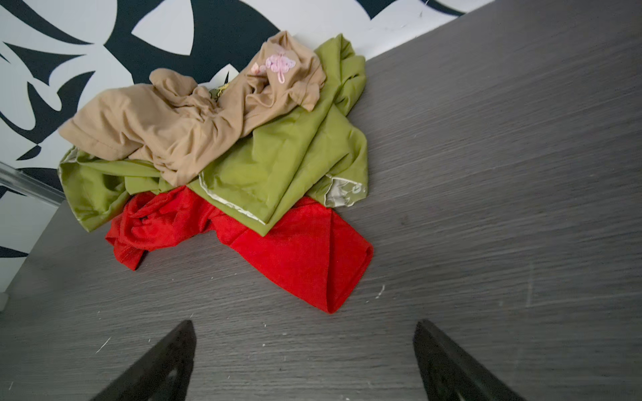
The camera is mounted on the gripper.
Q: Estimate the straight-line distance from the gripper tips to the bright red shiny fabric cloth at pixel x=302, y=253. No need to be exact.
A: 117 mm.
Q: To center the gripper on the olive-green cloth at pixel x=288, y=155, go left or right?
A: Left.
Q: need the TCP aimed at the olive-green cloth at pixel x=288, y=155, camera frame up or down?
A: Up.
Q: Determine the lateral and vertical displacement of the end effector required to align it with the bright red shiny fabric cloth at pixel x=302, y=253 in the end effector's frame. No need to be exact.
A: Left: 3 mm / down: 48 mm.
